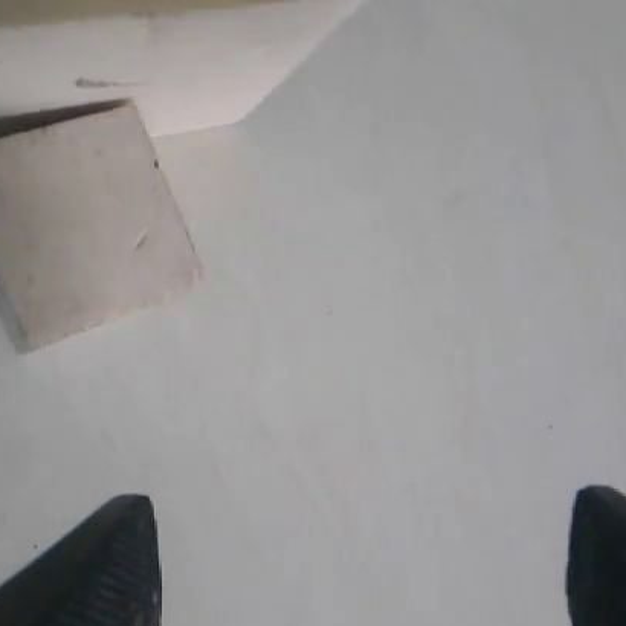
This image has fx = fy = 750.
- If the gripper closed right now aiming at the small pale wood cube @ [67, 209], on which side of the small pale wood cube @ [67, 209], from the camera's view, would the gripper close, right or left?
- Right
- If the frame were rotated by two half-turns, where would the large pale wood cube @ [196, 61] sit relative to the small pale wood cube @ [67, 209], right or left?
- Right
- If the image were displayed upside down on a monitor, which of the large pale wood cube @ [196, 61] or the small pale wood cube @ [67, 209] would a viewer see further down the screen?
- The large pale wood cube
